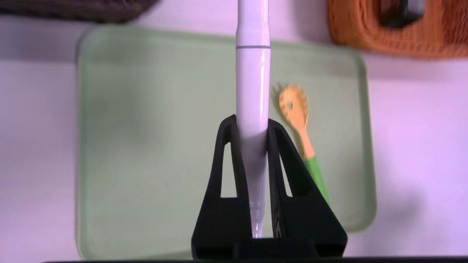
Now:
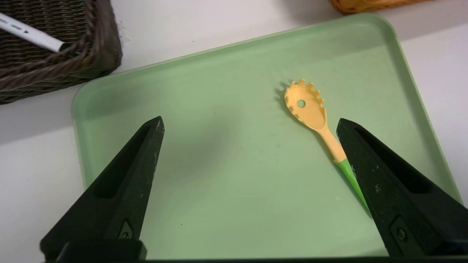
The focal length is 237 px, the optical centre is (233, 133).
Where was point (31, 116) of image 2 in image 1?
[22, 39]
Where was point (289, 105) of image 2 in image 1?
[281, 104]
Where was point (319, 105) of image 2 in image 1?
[304, 110]
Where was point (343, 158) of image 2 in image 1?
[310, 156]
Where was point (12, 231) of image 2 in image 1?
out of view
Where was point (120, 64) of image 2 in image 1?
[138, 18]
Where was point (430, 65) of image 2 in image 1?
[380, 103]
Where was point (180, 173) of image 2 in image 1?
[177, 138]
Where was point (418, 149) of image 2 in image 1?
[359, 162]
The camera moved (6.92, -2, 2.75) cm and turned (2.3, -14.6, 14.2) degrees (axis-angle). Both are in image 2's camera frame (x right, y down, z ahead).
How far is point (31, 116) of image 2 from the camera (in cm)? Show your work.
Match in image 1: (22, 39)
Lens distortion: small
With the camera's turn undone = (22, 39) rotated by (-2.3, 14.6, -14.2) degrees = (101, 103)
Parallax in x = 101 - 31 = 70 px
Pixels from centre = 101 - 233 = -132 px
Depth = (focal length * move right - pixels from centre * move ahead) / parallax = (237 * 6.92 - (-132) * 2.75) / 70 = (1640.04 - (-363)) / 70 = 2003.04 / 70 = 28.6 cm
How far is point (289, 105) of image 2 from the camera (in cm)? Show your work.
Match in image 1: (281, 104)
Lens distortion: small
With the camera's turn undone = (281, 104) rotated by (-2.3, 14.6, -14.2) degrees = (339, 92)
Parallax in x = 339 - 289 = 50 px
Pixels from centre = 339 - 233 = 106 px
Depth = (focal length * move right - pixels from centre * move ahead) / parallax = (237 * 6.92 - 106 * 2.75) / 50 = (1640.04 - 291.5) / 50 = 1348.54 / 50 = 27.0 cm
